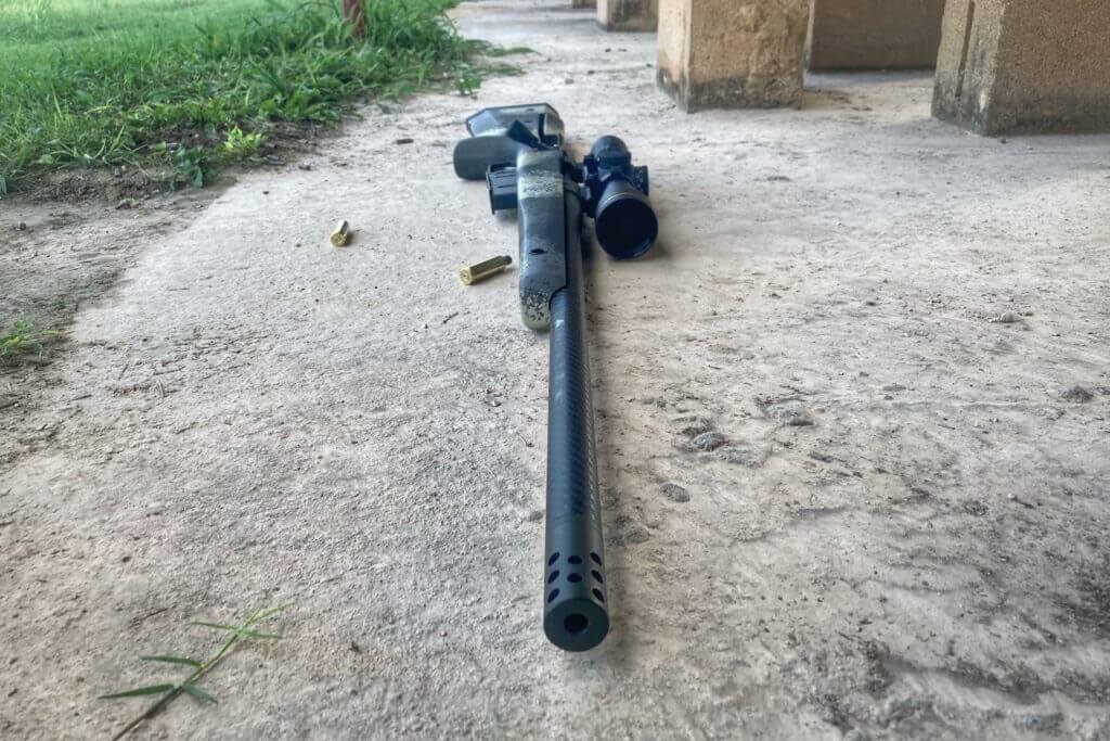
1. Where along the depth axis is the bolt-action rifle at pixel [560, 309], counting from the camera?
Close to 748 mm.
